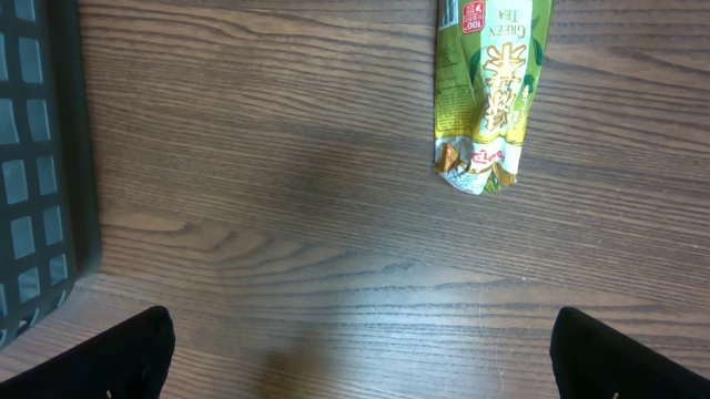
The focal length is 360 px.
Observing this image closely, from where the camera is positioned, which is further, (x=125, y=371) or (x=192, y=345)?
(x=192, y=345)

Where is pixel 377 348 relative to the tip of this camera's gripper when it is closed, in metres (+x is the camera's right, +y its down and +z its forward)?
(0.018, 0.089, 0.204)

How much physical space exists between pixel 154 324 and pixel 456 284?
22.9 centimetres

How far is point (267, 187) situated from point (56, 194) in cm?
15.1

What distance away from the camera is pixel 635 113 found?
0.230 metres

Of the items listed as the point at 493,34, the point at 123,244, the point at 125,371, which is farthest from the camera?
the point at 123,244

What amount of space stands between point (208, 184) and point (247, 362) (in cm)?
16.5

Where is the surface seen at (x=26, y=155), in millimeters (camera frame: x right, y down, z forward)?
(-215, -30, 232)

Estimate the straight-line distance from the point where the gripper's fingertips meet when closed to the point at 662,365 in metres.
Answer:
0.064

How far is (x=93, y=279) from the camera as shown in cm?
32.7

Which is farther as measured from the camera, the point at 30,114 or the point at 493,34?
the point at 30,114

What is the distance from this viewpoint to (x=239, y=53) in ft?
0.846

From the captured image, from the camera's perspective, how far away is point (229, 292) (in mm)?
308

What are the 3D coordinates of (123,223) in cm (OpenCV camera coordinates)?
(-20.0, 1.9, 30.7)

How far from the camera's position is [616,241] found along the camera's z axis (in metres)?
0.251

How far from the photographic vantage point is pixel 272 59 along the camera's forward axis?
0.255m

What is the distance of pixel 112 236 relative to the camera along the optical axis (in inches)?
12.28

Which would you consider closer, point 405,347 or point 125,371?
point 125,371

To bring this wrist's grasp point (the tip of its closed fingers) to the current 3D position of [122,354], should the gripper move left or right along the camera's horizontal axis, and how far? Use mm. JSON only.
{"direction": "left", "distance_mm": 49}

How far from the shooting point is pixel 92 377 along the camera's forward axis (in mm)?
69

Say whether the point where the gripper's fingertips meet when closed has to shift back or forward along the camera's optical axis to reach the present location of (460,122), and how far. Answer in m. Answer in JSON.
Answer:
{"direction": "forward", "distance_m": 0.131}

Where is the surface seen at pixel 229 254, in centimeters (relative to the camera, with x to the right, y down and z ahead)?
(-10.6, 4.4, 29.9)

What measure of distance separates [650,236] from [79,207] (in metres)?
0.427

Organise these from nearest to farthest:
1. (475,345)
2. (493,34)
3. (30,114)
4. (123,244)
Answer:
(493,34), (30,114), (475,345), (123,244)

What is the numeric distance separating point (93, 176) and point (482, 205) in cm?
31.5

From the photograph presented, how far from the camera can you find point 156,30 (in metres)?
0.262

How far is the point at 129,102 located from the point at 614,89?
34.7 cm
